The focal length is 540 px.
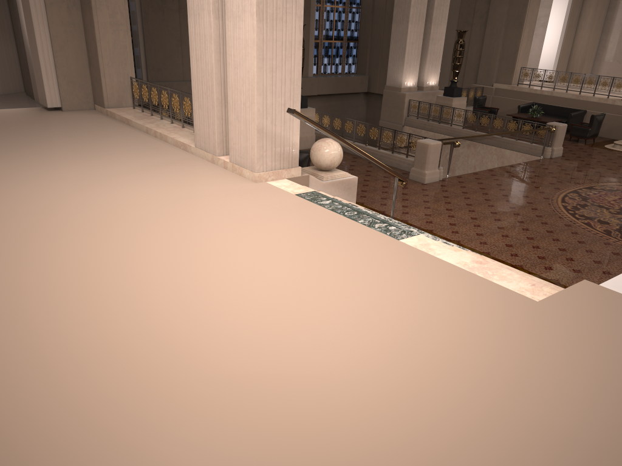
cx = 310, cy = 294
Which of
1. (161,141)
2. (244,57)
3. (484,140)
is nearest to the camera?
(244,57)

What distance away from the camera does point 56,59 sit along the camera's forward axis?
422 inches

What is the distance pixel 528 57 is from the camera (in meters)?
19.0

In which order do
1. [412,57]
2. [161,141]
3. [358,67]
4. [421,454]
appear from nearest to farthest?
[421,454]
[161,141]
[412,57]
[358,67]

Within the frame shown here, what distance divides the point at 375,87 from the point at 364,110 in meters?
1.45

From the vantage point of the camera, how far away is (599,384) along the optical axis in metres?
3.38

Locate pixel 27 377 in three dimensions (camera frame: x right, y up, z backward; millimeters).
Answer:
(-1693, -495, -3198)

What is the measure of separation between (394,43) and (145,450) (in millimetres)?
16648

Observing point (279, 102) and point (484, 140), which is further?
point (484, 140)

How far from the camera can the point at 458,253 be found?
5212 millimetres

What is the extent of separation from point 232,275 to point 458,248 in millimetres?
2789

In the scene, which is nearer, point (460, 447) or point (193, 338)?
point (460, 447)

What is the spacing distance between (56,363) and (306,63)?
21.3m

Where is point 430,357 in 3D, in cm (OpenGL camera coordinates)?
(80, -42, -358)

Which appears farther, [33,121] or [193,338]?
[33,121]

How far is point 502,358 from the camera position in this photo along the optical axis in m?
3.60

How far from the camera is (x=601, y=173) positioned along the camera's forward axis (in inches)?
489

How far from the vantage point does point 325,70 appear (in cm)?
2359

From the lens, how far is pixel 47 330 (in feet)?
12.0

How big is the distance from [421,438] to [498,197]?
27.9 feet

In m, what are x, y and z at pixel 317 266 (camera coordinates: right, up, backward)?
(0.06, 0.25, -4.79)

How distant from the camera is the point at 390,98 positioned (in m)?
17.2

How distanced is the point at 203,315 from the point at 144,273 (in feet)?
2.96
